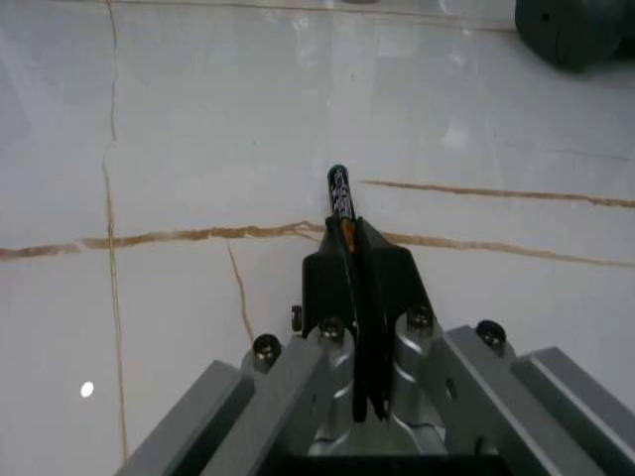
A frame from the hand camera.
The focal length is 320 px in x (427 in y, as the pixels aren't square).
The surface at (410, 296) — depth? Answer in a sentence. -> The camera is separated from the surface at (410, 296) by 10.4 centimeters.
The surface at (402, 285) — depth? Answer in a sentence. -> The camera is separated from the surface at (402, 285) by 10.7 centimeters.
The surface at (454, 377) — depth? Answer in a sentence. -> The camera is separated from the surface at (454, 377) by 7.7 centimeters.
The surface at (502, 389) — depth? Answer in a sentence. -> The camera is separated from the surface at (502, 389) by 6.8 centimeters.
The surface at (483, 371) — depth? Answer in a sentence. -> The camera is separated from the surface at (483, 371) by 7.2 centimeters.
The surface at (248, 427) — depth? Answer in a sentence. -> The camera is separated from the surface at (248, 427) by 6.4 centimeters.
